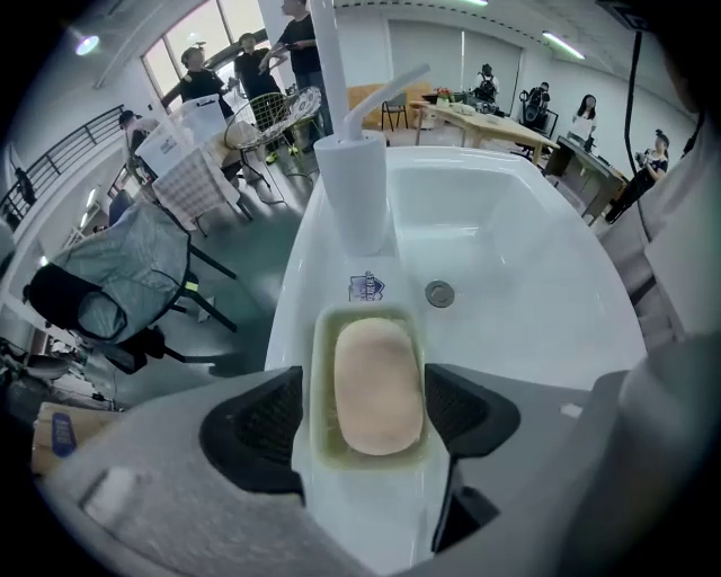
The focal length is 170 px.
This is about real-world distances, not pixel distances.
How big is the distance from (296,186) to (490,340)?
5.378 feet

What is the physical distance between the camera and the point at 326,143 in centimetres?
10.6

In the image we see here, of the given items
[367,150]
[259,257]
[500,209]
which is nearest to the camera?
[367,150]

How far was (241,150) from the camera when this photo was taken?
0.922 meters

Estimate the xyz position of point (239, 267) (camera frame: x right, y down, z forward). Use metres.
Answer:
(-0.762, -0.101, 0.902)

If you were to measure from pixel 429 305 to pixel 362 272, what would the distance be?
7.78 inches

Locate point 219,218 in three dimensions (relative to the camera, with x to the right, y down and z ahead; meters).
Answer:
(-1.393, -0.635, 1.281)

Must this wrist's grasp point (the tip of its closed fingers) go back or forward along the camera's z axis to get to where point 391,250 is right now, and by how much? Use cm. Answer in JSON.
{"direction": "forward", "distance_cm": 7.8}

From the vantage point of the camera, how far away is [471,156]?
0.278 meters

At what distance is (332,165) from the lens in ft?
0.356

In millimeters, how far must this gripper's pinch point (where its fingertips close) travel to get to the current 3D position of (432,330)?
223

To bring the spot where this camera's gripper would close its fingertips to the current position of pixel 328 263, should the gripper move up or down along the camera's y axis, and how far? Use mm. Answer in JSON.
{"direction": "up", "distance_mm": 77}

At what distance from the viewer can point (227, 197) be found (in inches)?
33.50

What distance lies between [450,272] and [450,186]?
0.182 meters

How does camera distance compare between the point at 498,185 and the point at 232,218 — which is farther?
the point at 232,218

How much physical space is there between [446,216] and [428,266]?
128 mm

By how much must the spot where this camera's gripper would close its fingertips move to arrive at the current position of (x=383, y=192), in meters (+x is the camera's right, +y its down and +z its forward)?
(0.009, -0.133, 0.027)

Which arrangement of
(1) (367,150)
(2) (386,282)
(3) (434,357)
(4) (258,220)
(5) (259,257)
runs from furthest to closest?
(4) (258,220) > (5) (259,257) > (3) (434,357) > (2) (386,282) > (1) (367,150)

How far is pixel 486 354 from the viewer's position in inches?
10.26

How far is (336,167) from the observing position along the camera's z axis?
109mm

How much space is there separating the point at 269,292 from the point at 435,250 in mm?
767

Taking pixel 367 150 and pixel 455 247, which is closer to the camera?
pixel 367 150

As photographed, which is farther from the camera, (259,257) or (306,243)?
(259,257)

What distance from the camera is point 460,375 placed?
0.208 feet

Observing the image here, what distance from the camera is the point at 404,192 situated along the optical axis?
0.324 metres

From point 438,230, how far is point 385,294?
11.72 inches

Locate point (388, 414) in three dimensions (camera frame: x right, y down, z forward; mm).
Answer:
(12, 68, 76)
